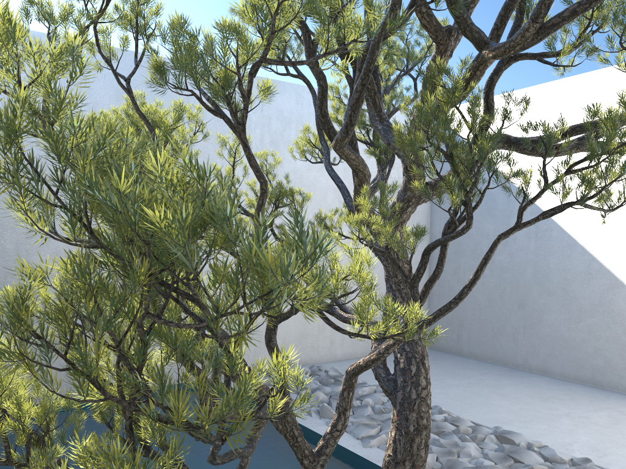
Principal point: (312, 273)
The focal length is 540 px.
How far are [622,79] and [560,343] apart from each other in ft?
7.66

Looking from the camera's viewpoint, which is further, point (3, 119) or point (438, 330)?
point (438, 330)

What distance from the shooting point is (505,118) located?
159cm

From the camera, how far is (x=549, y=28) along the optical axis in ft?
4.13

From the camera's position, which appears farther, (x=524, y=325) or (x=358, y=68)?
(x=524, y=325)

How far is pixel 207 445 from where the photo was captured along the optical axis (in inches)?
135

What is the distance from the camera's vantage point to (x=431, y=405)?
4.17m

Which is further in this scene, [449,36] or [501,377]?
[501,377]

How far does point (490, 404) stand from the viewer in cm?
420

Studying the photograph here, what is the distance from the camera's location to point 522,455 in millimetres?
3107

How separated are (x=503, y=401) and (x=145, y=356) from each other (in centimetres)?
410

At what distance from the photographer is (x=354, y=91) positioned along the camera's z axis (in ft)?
4.76

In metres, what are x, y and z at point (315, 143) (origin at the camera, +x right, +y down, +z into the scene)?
(0.01, -0.60, 2.49)

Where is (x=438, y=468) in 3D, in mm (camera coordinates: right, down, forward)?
(696, 1086, 3008)

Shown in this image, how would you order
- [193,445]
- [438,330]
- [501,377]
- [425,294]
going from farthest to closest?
[501,377]
[193,445]
[425,294]
[438,330]

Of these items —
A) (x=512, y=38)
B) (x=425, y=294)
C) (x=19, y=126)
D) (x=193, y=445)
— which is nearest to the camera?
(x=19, y=126)

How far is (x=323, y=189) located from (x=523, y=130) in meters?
3.97

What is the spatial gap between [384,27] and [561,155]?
0.81 meters

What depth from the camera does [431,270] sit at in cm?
630

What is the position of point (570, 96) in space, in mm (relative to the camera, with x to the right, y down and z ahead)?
(2314, -1594, 4868)

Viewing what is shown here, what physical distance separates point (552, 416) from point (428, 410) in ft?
7.55

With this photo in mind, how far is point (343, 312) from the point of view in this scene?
2.40 metres

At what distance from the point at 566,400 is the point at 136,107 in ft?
13.3
